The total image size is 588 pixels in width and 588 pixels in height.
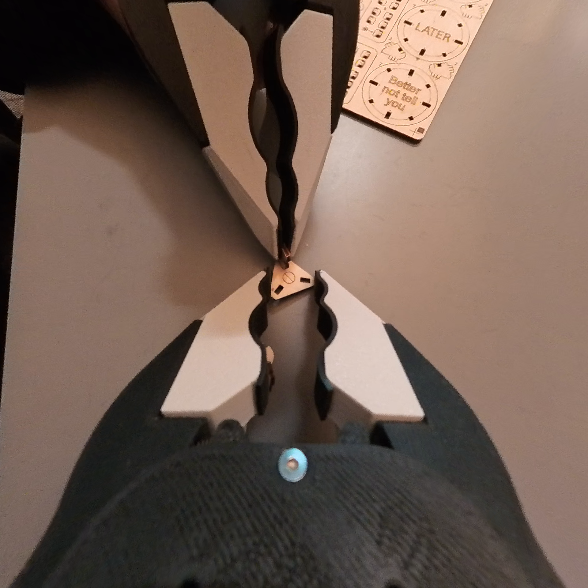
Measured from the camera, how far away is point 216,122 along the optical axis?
0.323 ft

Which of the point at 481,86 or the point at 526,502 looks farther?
the point at 481,86

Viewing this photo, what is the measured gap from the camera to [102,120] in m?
0.176

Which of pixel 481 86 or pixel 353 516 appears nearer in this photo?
pixel 353 516

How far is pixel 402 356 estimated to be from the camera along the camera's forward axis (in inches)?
3.12

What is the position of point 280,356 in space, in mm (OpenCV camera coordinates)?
(-8, 37, 148)

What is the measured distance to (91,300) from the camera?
0.504ft

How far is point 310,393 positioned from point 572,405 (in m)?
0.151

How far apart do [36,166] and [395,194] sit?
24.7 centimetres

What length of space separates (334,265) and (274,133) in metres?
0.084

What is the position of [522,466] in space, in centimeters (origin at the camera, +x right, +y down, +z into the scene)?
(12.6, 9.5, 13.6)

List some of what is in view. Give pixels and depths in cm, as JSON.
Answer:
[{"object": "triangle", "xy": [288, 281], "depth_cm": 15.1}]

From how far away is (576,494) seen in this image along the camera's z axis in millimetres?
134

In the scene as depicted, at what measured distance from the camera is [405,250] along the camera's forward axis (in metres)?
0.159

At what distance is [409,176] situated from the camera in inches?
6.64

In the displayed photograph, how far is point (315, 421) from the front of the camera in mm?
141

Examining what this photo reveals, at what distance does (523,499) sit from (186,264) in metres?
0.234

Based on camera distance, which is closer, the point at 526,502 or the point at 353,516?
the point at 353,516
